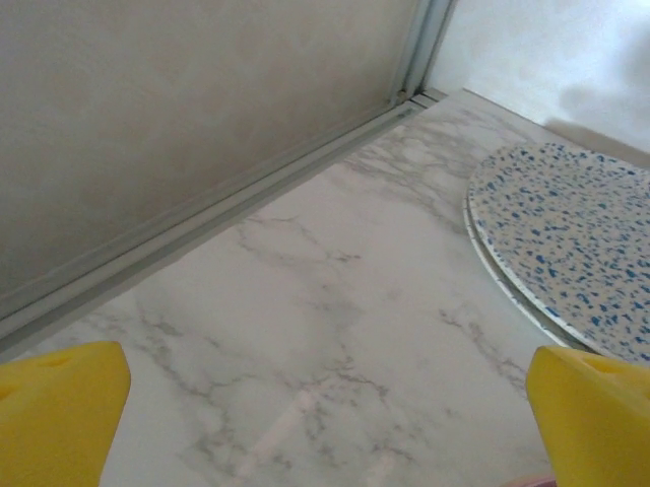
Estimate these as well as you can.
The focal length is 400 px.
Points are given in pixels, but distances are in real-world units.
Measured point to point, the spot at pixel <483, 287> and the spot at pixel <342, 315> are 104mm apart.
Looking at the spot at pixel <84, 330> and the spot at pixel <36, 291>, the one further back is the spot at pixel <36, 291>.
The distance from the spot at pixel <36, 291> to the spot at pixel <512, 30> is 505mm.
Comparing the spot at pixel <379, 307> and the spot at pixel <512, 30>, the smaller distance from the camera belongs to the spot at pixel <379, 307>.
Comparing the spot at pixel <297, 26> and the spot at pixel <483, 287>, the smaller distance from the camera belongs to the spot at pixel <483, 287>.
